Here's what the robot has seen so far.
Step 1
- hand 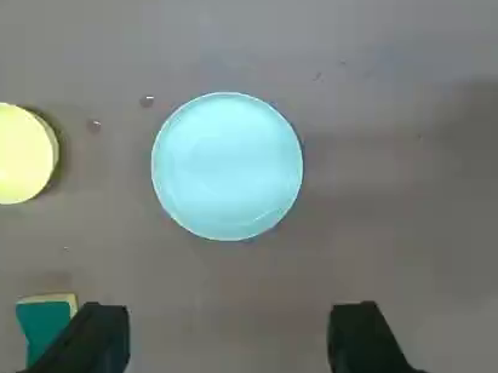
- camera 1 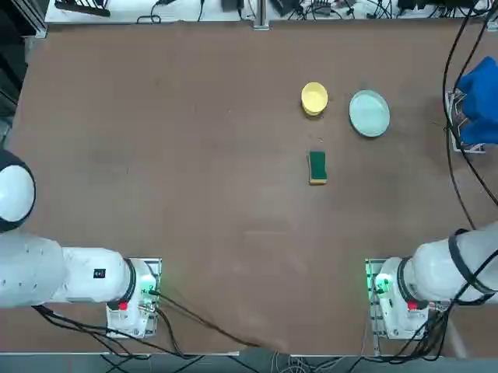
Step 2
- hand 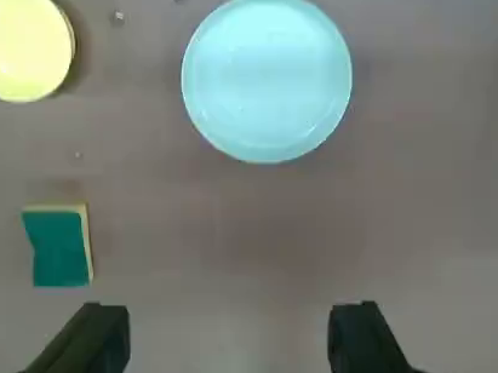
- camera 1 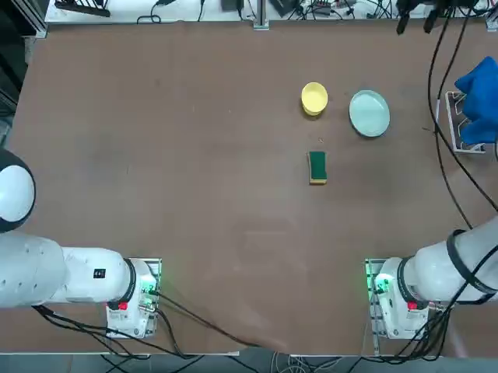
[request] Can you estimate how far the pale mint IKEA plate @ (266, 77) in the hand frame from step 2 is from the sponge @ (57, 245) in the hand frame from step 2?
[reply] About 12.6 inches.
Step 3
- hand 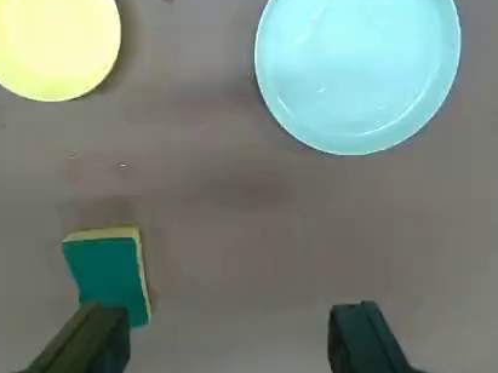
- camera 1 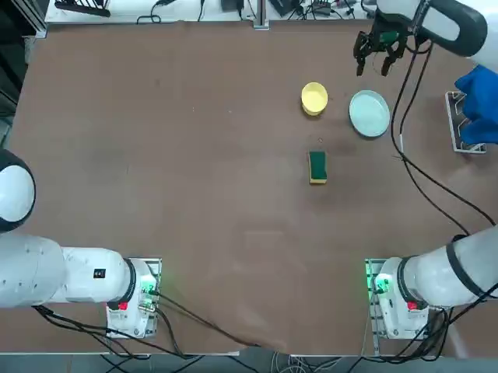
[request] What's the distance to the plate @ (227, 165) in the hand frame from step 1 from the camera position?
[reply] 23.0 inches from the camera.
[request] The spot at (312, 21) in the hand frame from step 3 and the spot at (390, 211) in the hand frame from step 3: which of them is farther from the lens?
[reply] I think the spot at (390, 211) in the hand frame from step 3.
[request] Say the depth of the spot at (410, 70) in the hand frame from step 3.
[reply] 16.7 inches.
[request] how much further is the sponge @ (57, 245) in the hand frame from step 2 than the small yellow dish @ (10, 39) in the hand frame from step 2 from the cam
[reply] 3.0 inches, approximately.
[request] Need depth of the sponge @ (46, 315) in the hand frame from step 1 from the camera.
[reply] Looks like 24.0 inches.
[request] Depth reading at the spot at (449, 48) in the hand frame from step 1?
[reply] Maybe 21.7 inches.
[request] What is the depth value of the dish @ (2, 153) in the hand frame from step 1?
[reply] 22.8 inches, roughly.
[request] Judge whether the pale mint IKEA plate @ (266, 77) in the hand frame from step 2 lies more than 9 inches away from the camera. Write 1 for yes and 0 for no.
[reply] 1
